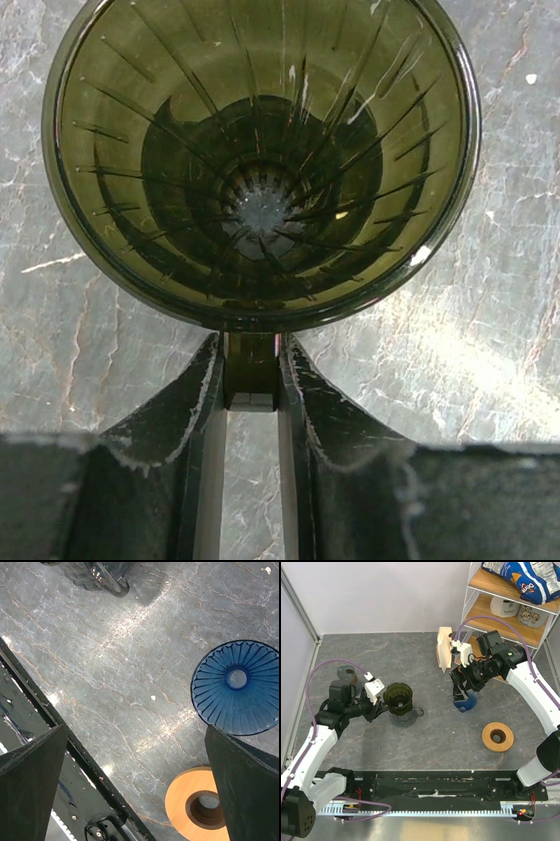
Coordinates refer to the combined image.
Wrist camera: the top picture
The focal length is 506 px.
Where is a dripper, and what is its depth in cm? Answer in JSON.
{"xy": [260, 163], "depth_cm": 18.2}
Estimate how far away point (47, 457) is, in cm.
3.3
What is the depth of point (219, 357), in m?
0.12
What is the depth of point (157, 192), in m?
0.16
